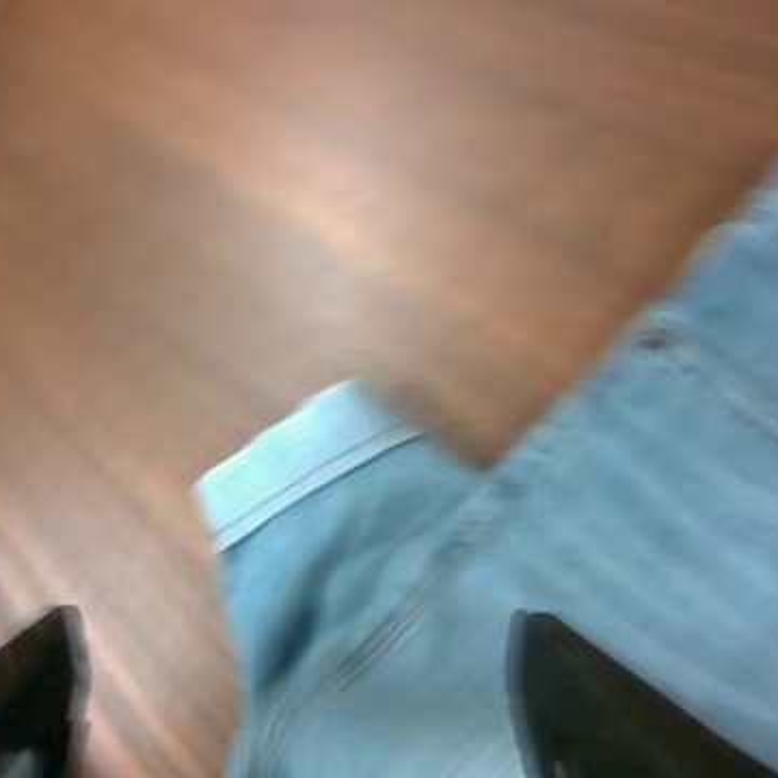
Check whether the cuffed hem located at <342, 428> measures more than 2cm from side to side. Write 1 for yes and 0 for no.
1

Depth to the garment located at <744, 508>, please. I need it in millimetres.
249mm

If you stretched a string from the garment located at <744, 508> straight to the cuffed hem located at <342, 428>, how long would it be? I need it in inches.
5.9in

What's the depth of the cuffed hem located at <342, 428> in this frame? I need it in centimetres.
28.5cm

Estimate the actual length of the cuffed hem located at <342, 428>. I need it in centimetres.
8.9cm

